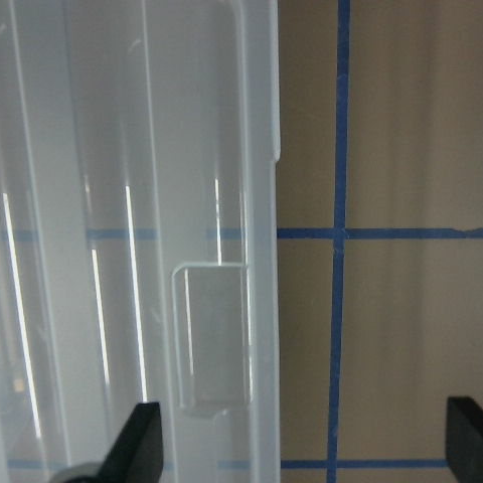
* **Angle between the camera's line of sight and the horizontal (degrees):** 77°
